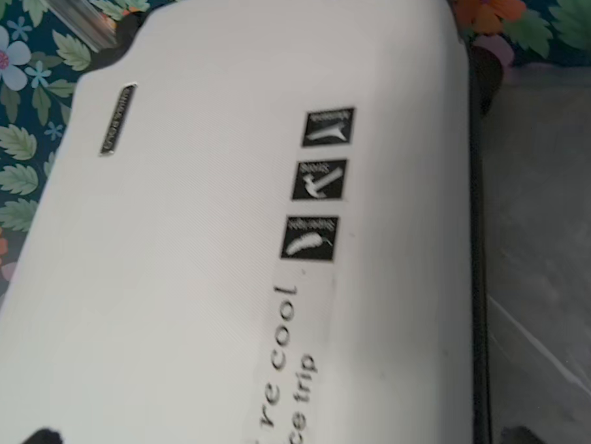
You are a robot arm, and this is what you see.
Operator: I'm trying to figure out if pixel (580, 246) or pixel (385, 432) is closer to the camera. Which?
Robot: Pixel (385, 432)
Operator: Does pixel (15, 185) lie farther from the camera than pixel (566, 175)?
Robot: Yes
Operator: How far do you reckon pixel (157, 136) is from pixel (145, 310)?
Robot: 0.115 metres
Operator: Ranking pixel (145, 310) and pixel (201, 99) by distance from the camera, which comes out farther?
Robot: Pixel (201, 99)
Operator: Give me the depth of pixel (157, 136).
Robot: 0.298 metres
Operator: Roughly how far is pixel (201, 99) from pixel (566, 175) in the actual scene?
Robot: 0.305 metres
